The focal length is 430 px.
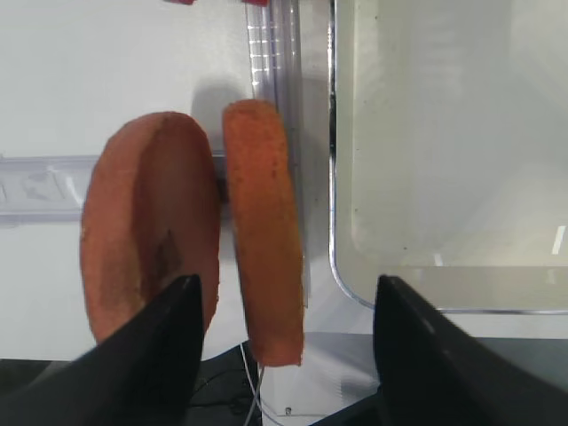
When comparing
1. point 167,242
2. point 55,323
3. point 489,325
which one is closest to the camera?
point 167,242

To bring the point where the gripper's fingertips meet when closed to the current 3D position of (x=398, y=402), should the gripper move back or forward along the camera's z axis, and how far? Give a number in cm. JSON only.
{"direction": "back", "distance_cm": 2.1}

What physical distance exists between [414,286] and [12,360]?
9.88 inches

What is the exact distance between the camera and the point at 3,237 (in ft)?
0.768

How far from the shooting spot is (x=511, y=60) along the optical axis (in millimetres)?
178

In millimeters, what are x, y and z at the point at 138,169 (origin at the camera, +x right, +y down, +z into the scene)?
(-42, -7, 124)

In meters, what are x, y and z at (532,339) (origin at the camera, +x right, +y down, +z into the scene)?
(0.133, 0.079, 0.236)

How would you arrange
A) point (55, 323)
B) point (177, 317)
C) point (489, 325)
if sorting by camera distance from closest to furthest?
1. point (177, 317)
2. point (489, 325)
3. point (55, 323)

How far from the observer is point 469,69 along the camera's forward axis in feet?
0.596

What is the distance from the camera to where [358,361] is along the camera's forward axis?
20.34 inches

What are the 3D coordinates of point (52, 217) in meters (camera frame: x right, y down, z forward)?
(-0.120, 0.013, 0.227)

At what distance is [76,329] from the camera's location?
0.837ft

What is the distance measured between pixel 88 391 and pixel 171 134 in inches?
3.71

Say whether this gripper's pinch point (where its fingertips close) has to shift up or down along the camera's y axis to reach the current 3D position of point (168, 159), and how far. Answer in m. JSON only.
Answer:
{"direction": "up", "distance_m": 0.039}

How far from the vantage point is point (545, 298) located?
0.657 feet

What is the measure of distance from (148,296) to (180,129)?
0.197ft

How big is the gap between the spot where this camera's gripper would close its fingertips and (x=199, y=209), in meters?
0.062

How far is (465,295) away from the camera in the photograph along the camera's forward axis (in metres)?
0.204

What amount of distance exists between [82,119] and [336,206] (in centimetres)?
12.6

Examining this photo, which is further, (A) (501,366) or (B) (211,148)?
(B) (211,148)

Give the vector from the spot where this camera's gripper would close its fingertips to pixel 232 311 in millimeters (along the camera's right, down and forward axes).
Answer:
(-30, 38, 121)

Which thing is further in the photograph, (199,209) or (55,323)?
(55,323)

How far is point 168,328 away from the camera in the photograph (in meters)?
0.091

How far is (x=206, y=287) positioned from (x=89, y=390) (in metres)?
0.105

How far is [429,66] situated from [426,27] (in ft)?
0.049

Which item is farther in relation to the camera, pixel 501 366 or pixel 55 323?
pixel 55 323

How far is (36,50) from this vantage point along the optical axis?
195 mm
